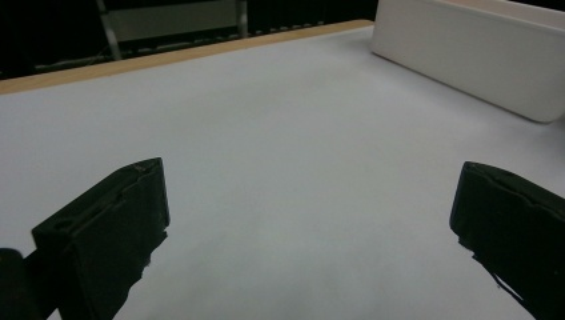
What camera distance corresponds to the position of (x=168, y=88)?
34.2 centimetres

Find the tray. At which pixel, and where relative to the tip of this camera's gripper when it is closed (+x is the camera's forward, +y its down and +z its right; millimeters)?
(467, 56), offset (240, -135, 218)

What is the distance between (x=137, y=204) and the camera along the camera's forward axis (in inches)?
2.88

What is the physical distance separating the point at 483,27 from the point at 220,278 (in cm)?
38.1

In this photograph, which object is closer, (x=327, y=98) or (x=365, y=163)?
(x=365, y=163)

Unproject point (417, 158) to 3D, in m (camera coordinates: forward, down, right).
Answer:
(0.268, -0.002, 0.125)

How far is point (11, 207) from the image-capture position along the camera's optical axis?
198 mm

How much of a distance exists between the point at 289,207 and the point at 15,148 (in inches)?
9.39

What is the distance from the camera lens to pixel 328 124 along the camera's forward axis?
30.3cm

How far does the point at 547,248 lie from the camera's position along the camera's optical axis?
2.46 inches

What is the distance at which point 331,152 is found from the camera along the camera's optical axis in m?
0.266

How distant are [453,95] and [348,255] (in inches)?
11.58

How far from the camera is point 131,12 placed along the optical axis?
1.465 m

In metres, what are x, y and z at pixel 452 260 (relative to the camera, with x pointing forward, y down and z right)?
(0.188, 0.066, 0.111)

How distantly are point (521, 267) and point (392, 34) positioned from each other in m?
0.426

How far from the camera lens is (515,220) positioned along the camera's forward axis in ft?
0.224

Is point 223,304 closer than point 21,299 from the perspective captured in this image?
No

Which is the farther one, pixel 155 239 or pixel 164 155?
pixel 164 155
